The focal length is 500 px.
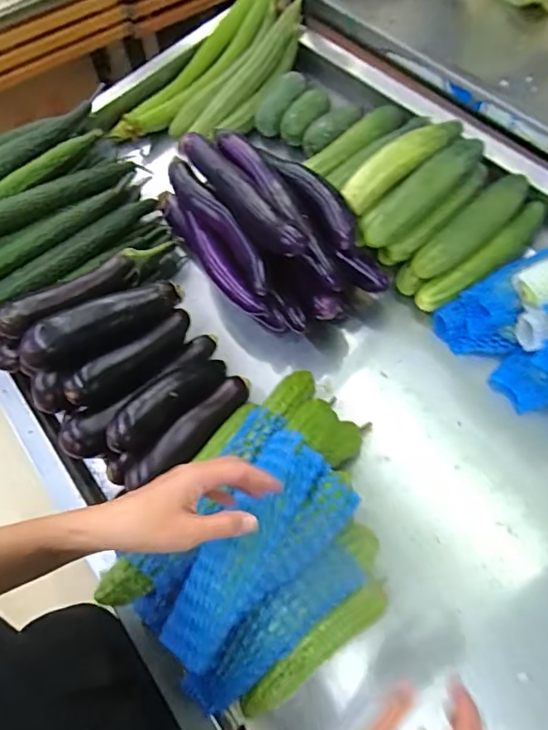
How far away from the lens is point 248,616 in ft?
1.708

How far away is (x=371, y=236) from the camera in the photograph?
0.679 m

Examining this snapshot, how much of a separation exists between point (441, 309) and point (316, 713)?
1.783ft

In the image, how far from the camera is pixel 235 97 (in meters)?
0.945

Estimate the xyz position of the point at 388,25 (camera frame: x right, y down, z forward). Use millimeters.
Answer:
(288, -853, 1249)

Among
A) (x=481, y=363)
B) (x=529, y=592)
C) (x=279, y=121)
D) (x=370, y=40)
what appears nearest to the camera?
(x=529, y=592)

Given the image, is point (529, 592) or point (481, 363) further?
point (481, 363)

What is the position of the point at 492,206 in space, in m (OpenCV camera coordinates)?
(0.303, -0.221, 0.690)

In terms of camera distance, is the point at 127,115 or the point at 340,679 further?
the point at 127,115

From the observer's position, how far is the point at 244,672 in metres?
0.521

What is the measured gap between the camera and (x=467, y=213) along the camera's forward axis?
68.8 centimetres

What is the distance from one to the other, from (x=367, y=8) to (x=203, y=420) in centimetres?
112.2

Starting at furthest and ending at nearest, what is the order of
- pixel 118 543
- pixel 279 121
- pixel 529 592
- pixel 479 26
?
pixel 479 26 > pixel 279 121 > pixel 529 592 > pixel 118 543

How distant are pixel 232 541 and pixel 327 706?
0.288 m

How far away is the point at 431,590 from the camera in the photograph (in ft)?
1.995

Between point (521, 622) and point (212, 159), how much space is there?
74.2 cm

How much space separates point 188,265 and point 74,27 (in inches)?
41.33

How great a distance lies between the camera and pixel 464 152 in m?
0.677

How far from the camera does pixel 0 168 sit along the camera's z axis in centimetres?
83.3

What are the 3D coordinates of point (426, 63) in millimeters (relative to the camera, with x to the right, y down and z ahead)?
(272, -540, 893)

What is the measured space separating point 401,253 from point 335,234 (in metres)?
0.111

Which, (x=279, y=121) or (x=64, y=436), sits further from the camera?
(x=279, y=121)

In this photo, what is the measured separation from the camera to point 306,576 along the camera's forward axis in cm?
52.4
